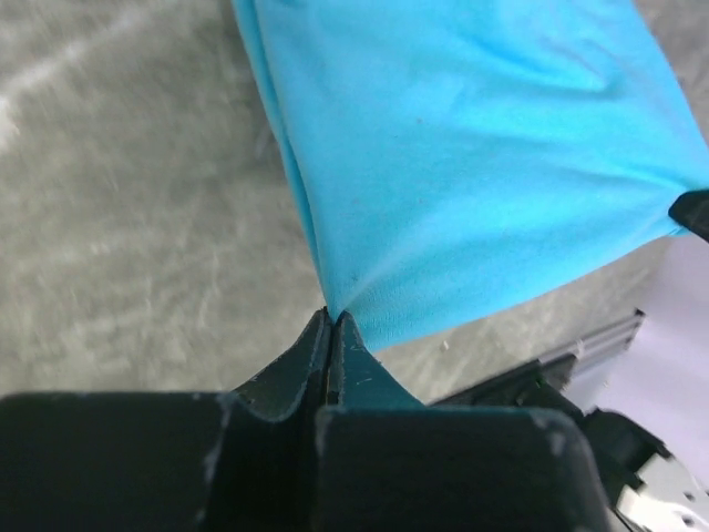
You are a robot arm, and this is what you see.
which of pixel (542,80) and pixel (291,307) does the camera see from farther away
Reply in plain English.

Of pixel (542,80) and pixel (291,307), the camera is farther from pixel (291,307).

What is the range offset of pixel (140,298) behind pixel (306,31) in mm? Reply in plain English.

Along the depth axis, pixel (140,298) lies beyond pixel (306,31) by 41 millimeters.

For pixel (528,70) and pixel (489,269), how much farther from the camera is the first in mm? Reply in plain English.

Seen from the camera, pixel (528,70) lies further off than pixel (489,269) by about 35 millimeters.

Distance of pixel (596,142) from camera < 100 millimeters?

no

